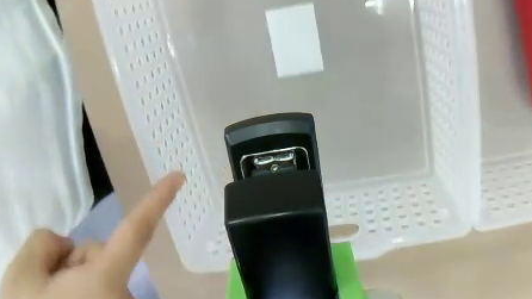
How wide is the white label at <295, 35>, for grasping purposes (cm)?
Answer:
3.5 cm.
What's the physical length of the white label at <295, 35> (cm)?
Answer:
5.0 cm.
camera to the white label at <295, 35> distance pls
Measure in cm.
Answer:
30.3 cm.
